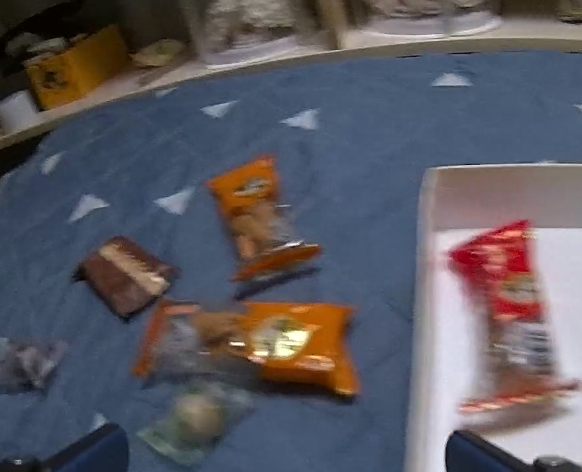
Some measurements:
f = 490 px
From the lens, pixel [534, 41] is about 54.1 cm away.
Pixel [26, 340] is more remote from the camera than pixel [241, 382] by 5.5 cm.
Measured in 3D, the distance from pixel [241, 382] to pixel [270, 138] is 26.3 cm.
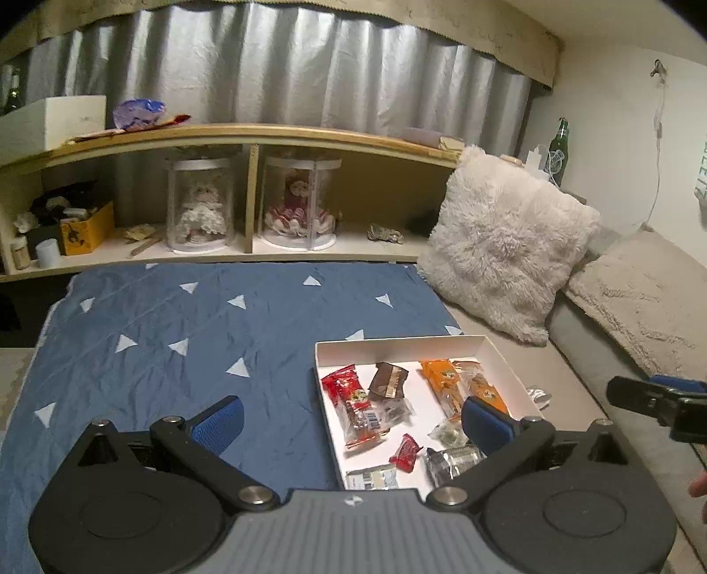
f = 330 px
From the lens, pixel [405, 332] is about 62.6 cm away.
Pixel [285, 300] is more remote from the camera than pixel [176, 452] by 55.6 cm.
Measured in 3D, the distance from pixel [285, 300] to pixel [421, 107] is 80.9 cm.
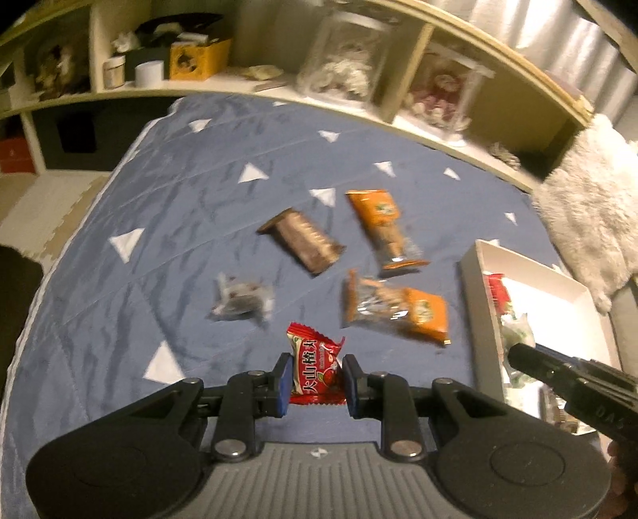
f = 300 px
From the lens, pixel [460, 424] is about 6.6 cm away.
Pixel [359, 59] is more remote from the camera than pixel [461, 368] by 16.4 cm.
Measured in 3D, the distance from pixel [132, 197] to pixel [359, 59] is 52.0 cm.
